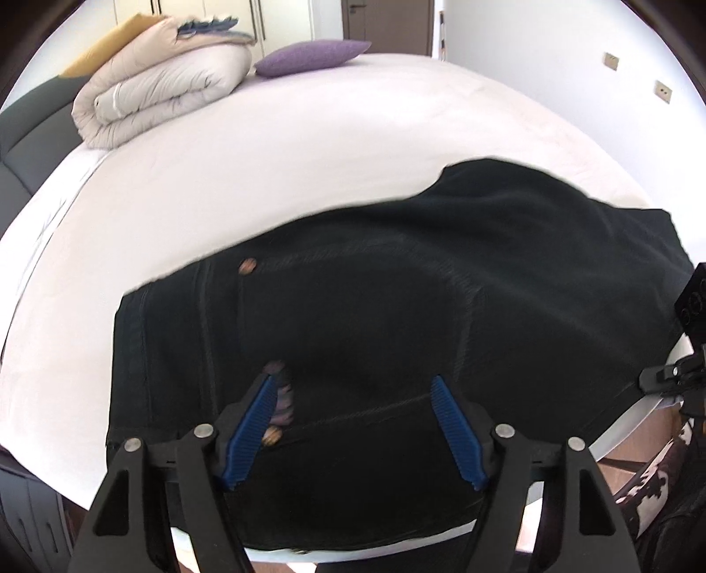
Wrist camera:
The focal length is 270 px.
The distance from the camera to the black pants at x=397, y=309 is 0.16 m.
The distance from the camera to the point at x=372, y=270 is 0.18 m.
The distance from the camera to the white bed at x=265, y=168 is 0.32 m.
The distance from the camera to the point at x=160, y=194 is 0.33 m.
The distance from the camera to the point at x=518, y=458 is 0.06 m.
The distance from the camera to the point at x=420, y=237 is 0.19 m.
